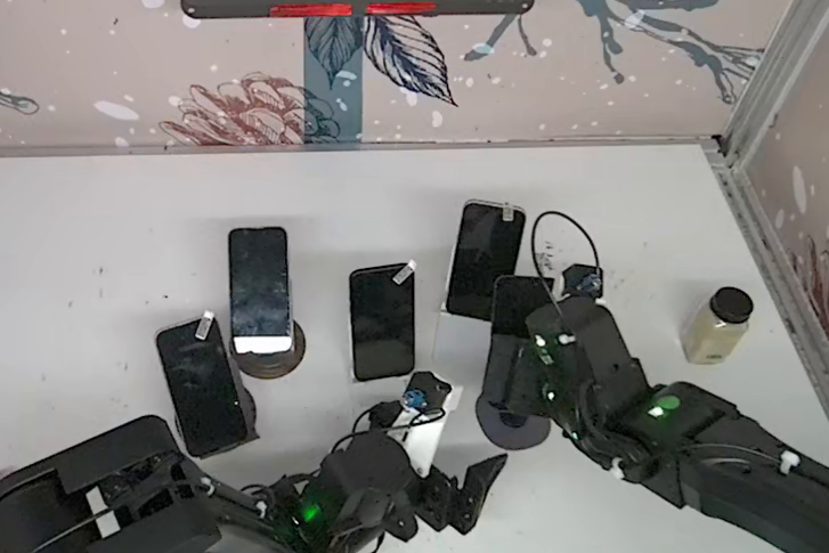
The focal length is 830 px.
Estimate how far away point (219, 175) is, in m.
1.258
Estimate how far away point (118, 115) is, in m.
1.230
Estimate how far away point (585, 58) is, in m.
1.174
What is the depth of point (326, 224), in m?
1.163
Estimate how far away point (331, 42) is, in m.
1.153
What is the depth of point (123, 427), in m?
0.531
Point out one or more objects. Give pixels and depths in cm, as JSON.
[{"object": "black phone", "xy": [478, 269], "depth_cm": 97.6}, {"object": "round wooden phone stand", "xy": [265, 357], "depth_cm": 95.8}, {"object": "black phone", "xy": [205, 395], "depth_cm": 90.1}, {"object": "black phone on wooden stand", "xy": [259, 258], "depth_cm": 96.1}, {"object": "spice jar with black lid", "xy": [718, 325], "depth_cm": 93.7}]
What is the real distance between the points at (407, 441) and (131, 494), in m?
0.301
